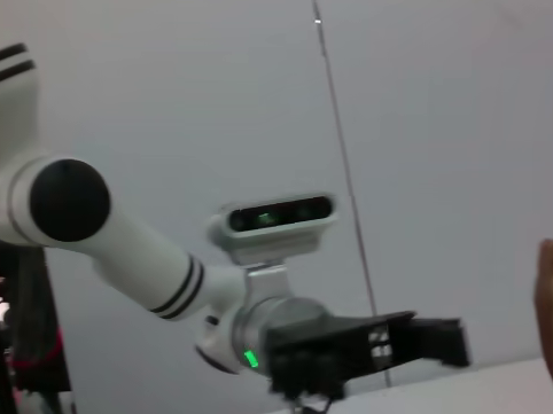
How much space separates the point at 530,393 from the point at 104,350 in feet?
1.65

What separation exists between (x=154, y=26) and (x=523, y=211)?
521 mm

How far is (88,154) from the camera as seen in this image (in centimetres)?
87.7

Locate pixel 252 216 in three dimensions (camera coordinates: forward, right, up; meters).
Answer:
(0.590, -0.020, -0.008)

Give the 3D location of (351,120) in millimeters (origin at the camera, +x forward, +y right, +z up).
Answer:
(884, 96, 110)

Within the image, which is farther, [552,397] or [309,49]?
[309,49]

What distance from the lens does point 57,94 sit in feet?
2.88

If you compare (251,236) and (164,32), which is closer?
(251,236)

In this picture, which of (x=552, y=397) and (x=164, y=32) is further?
(x=164, y=32)

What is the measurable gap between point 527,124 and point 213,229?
1.587 feet

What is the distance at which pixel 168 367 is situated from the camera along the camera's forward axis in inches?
34.52

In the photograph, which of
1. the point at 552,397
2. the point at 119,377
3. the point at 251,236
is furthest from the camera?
the point at 119,377

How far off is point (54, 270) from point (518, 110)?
617 mm

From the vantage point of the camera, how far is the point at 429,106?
883 mm

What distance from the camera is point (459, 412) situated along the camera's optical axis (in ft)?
2.43

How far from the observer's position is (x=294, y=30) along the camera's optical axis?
88.1 centimetres

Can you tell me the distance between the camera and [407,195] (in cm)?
88.5

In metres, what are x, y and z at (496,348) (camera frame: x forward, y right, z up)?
(0.882, 0.275, -0.177)

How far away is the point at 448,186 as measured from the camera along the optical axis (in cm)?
88.4

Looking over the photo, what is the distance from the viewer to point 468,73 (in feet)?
2.89

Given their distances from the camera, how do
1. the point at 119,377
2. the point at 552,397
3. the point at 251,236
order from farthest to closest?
the point at 119,377 > the point at 552,397 > the point at 251,236

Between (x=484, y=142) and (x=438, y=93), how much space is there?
85 millimetres

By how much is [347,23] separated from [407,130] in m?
0.16
